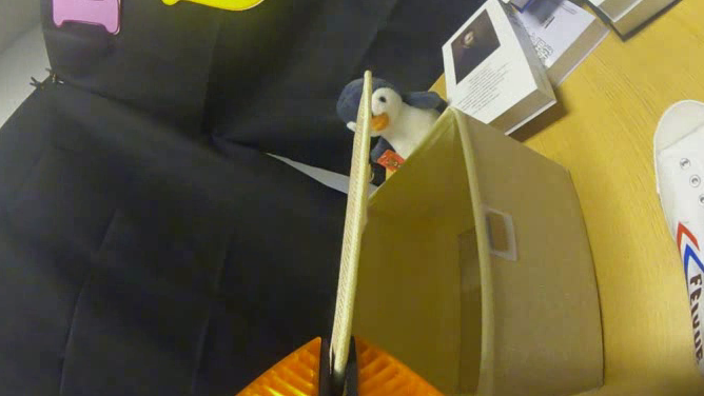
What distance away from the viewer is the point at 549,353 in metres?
0.177

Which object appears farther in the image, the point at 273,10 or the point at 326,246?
the point at 326,246

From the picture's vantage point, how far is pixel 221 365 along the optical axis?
0.752 m

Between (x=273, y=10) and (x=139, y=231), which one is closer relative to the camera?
(x=273, y=10)

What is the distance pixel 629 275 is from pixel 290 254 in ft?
2.963

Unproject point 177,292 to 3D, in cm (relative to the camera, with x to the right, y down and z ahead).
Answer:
(-46.1, 28.6, 80.4)

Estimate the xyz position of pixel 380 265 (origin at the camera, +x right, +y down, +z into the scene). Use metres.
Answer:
(0.033, 0.089, 0.387)

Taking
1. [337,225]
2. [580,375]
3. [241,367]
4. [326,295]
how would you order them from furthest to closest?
[337,225] > [326,295] > [241,367] > [580,375]

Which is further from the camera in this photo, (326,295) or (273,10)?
(326,295)

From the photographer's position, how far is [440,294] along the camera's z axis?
40.6cm

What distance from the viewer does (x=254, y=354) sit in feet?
2.664

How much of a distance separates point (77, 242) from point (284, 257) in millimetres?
615

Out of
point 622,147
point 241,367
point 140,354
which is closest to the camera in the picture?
point 622,147

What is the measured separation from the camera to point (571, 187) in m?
0.314

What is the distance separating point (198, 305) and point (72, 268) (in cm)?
38.0

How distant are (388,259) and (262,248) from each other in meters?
0.663

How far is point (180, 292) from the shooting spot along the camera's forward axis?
2.651 ft

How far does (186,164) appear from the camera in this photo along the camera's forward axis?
0.988m

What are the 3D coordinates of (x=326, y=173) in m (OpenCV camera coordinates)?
(-0.094, -0.104, 1.258)

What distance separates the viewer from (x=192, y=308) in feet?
2.630

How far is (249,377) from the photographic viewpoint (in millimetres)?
769

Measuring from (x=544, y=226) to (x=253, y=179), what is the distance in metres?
0.961

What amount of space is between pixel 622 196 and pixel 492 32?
0.335m
